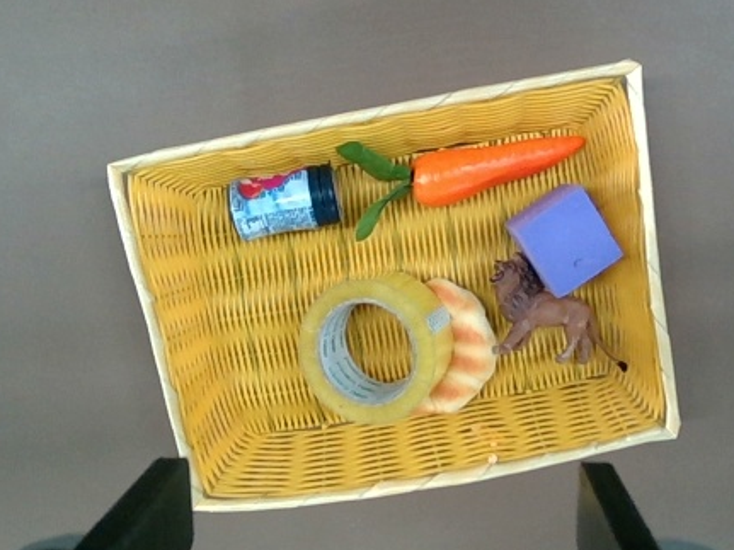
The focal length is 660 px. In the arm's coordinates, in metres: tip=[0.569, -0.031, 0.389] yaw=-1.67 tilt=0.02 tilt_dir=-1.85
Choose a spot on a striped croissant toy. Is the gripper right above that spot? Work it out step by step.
Striped croissant toy: at (467, 346)
Spot straight below the gripper: (406, 254)
Error right in the picture ≈ 0.047 m
Error up in the picture ≈ -0.070 m
Picture right, in the arm's axes = (cos(yaw), sin(yaw)) = (cos(-1.67), sin(-1.67)) = (-0.099, -0.995)
Picture up, in the arm's axes = (-sin(yaw), cos(yaw)) = (0.995, -0.099)
Move = error right · picture right + error up · picture up = 0.047 · (-0.099, -0.995) + (-0.070) · (0.995, -0.099) = (-0.074, -0.040) m
Target = tip + move = (0.569, -0.031) + (-0.074, -0.040) = (0.495, -0.071) m
Distance to move = √((-0.074)² + (-0.040)²) = 0.084 m
Lined up (within 0.02 m)? 0.084 ≥ 0.02, so no
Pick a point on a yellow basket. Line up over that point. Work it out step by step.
Yellow basket: at (399, 445)
Spot straight below the gripper: (406, 254)
Error right in the picture ≈ -0.010 m
Error up in the picture ≈ -0.156 m
Picture right, in the arm's axes = (cos(yaw), sin(yaw)) = (cos(-1.67), sin(-1.67)) = (-0.099, -0.995)
Picture up, in the arm's axes = (-sin(yaw), cos(yaw)) = (0.995, -0.099)
Move = error right · picture right + error up · picture up = -0.010 · (-0.099, -0.995) + (-0.156) · (0.995, -0.099) = (-0.154, 0.025) m
Target = tip + move = (0.569, -0.031) + (-0.154, 0.025) = (0.415, -0.006) m
Distance to move = √((-0.154)² + 0.025²) = 0.156 m
Lined up before moving (within 0.02 m)? 0.156 ≥ 0.02, so no
